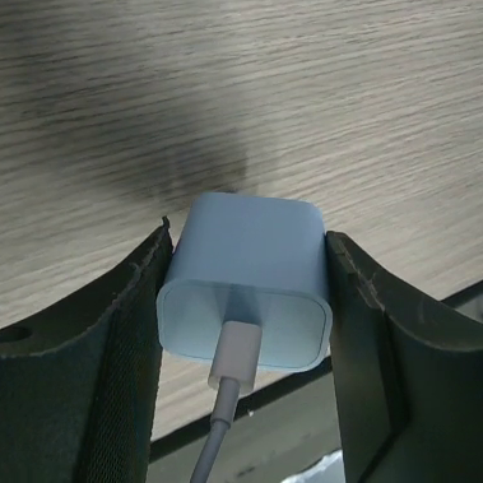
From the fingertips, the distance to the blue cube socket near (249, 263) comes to 0.028 meters.
